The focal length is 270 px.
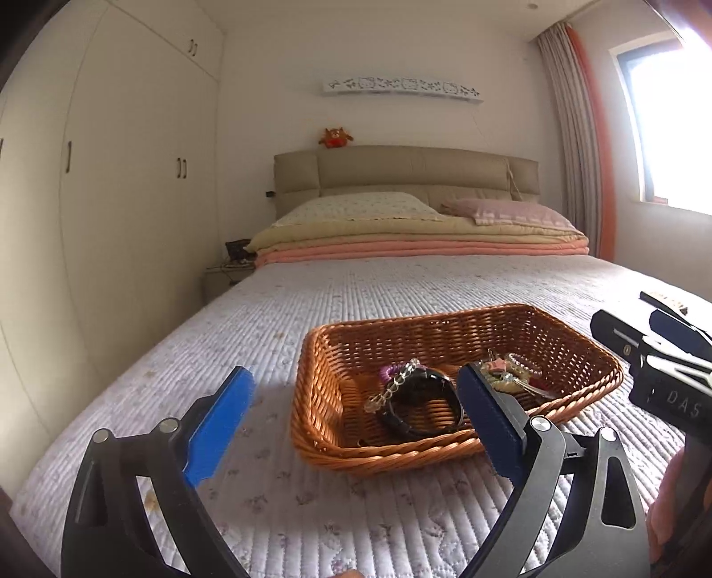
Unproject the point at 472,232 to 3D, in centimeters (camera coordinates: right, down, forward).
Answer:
(51.6, -27.8, 111.2)

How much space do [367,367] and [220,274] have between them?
5.069ft

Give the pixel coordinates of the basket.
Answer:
[320,356]

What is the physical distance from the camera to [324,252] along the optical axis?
1099mm

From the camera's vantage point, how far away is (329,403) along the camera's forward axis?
0.218 m

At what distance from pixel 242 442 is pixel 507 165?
2092 millimetres

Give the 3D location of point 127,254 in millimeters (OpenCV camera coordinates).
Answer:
(-1018, -183, 898)

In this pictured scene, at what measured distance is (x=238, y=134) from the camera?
64.01 inches

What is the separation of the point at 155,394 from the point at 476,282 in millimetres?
726

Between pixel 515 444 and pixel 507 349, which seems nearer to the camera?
pixel 515 444

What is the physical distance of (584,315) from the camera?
416 millimetres

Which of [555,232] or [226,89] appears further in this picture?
[226,89]

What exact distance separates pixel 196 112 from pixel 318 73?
2.997 feet

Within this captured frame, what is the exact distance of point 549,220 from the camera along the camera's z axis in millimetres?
1148

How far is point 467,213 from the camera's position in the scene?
3.857 feet

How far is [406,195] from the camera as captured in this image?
1.262m

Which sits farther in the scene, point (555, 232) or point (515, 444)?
point (555, 232)

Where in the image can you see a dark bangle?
[418,409]

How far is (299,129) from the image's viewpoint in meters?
1.631
